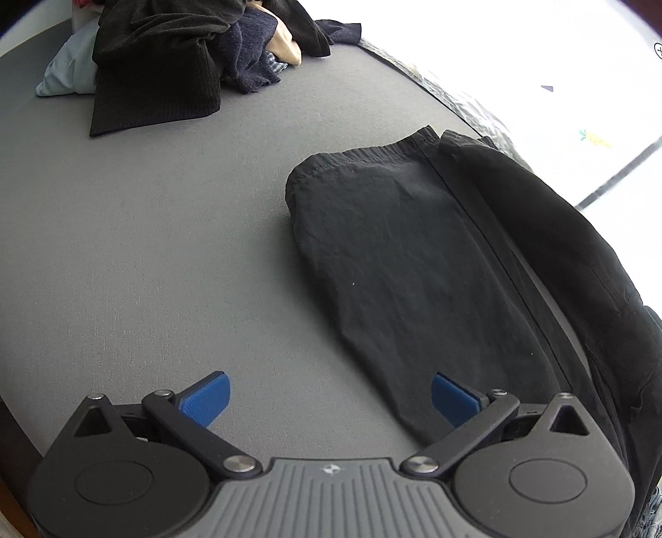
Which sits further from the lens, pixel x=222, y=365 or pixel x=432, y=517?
Pixel x=222, y=365
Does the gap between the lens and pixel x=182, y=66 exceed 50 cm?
No
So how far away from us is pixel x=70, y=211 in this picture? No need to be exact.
20 cm
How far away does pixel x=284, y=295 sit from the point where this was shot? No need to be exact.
24 cm
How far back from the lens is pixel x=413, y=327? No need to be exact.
25 cm
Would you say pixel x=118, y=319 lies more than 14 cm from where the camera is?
Yes
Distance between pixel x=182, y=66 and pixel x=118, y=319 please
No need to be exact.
26 cm
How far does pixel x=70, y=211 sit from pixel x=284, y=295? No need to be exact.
22 cm
